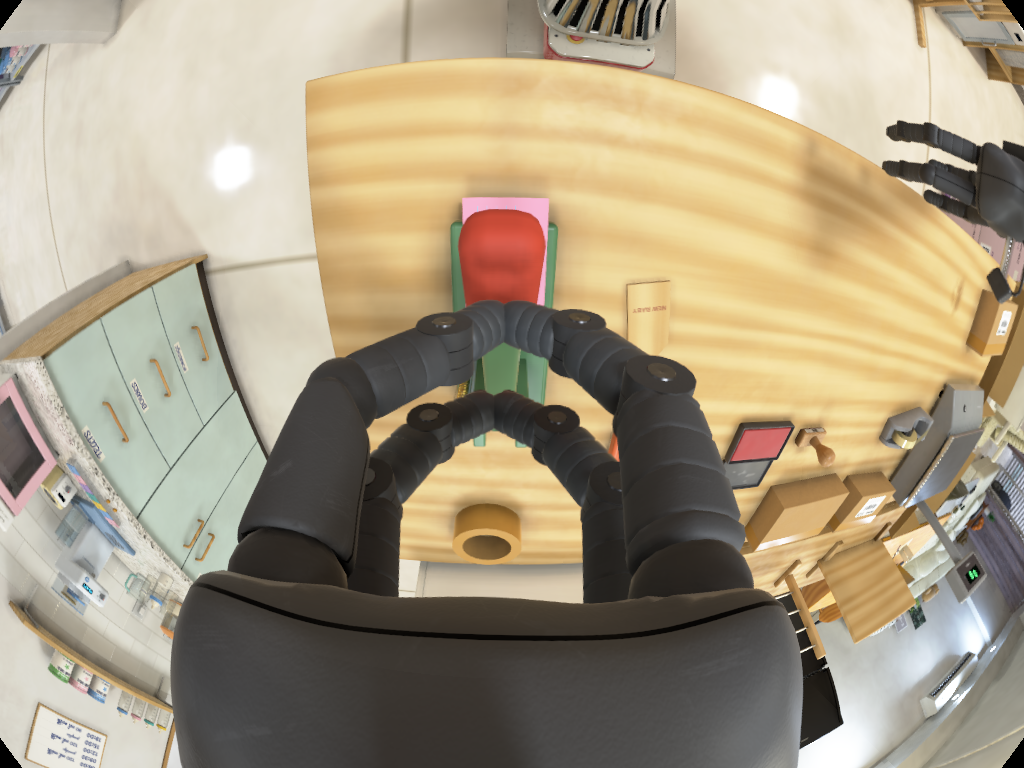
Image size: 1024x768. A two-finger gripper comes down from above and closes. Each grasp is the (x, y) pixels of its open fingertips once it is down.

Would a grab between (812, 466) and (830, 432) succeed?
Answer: Yes

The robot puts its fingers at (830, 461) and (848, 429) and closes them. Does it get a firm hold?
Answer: No

